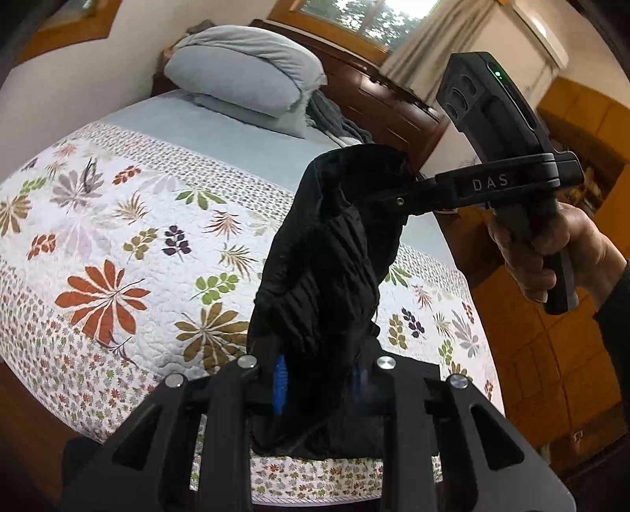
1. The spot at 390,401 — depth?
6.4 cm
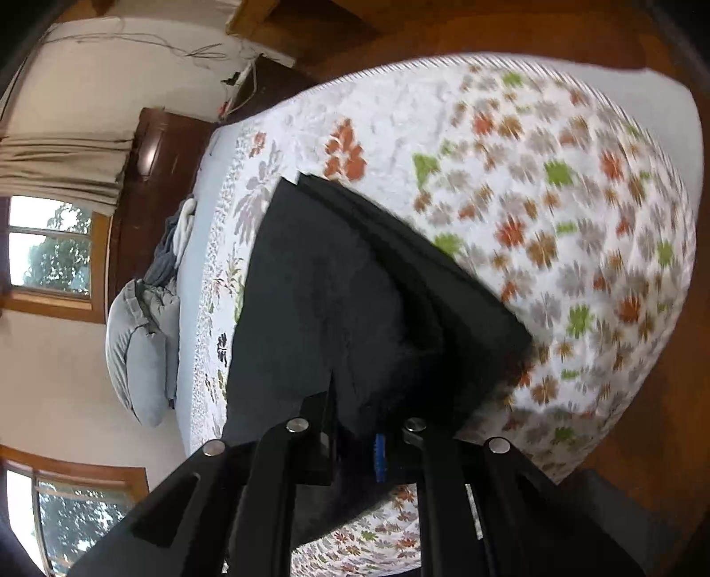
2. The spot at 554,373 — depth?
9.2 cm
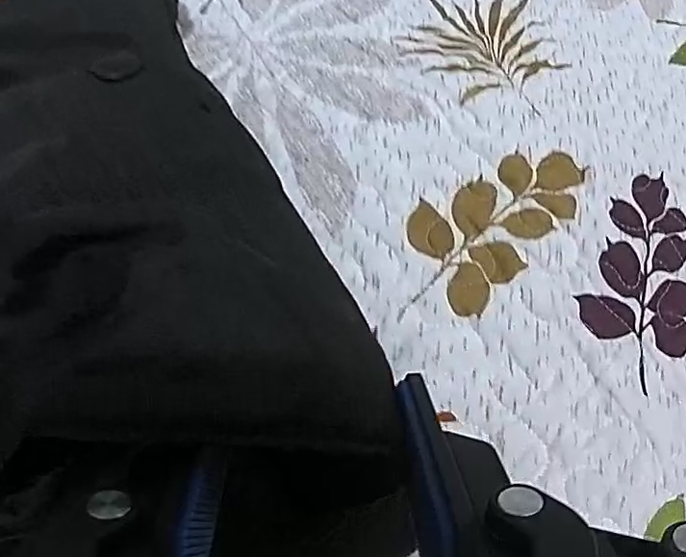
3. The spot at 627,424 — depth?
22.5 cm
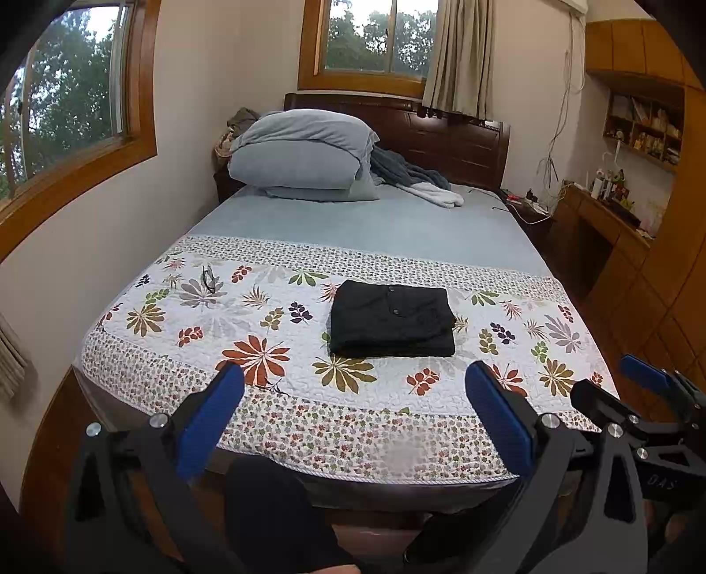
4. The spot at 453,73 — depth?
141.5 cm
